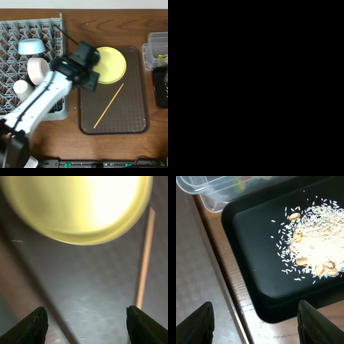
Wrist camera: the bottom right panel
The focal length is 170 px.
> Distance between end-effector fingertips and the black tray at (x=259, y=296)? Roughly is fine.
The distance separating the black tray at (x=259, y=296) from the fingertips is 19 cm.
